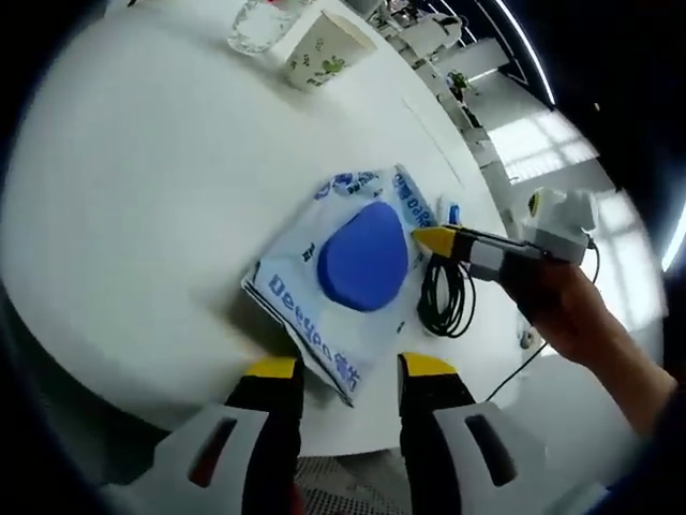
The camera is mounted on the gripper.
Question: Which one is more distant from the lens: point [475, 133] or the blue oval lid at [360, 262]?
A) the blue oval lid at [360, 262]
B) point [475, 133]
Answer: B)

Question: Which one is more distant from the lens: point [333, 98] or point [362, 283]?
A) point [333, 98]
B) point [362, 283]
Answer: A)

Question: Which one is more distant from the lens: point [423, 71] or point [515, 339]?
A) point [515, 339]
B) point [423, 71]
Answer: B)

Question: Which one is more distant from the lens: point [324, 197] or point [328, 396]?
A) point [328, 396]
B) point [324, 197]
Answer: B)

Question: How far from the blue oval lid at [360, 262] is point [333, 98]?
A) 19.7 centimeters
B) 74.3 centimeters
C) 38.2 centimeters
D) 144.3 centimeters
Answer: A)

Question: Distance of point [328, 396] relative to point [423, 71]?
A) 333.6 centimeters
B) 173.3 centimeters
Answer: A)

Question: How far from point [475, 133] is point [362, 283]?
A) 54.3 centimeters
B) 354.9 centimeters
C) 189.8 centimeters
D) 101.5 centimeters
Answer: B)

